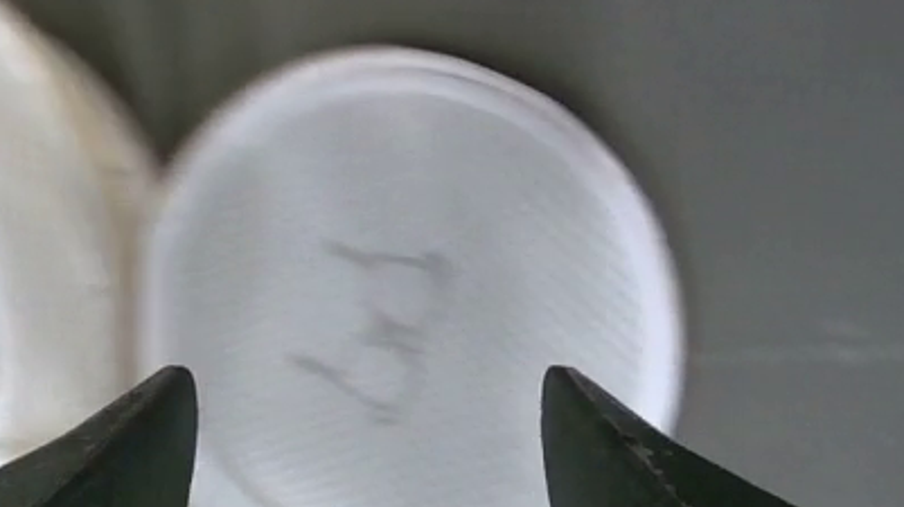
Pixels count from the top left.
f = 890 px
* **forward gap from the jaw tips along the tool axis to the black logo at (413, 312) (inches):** 3.0
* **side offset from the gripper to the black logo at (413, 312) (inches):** right: 0.4
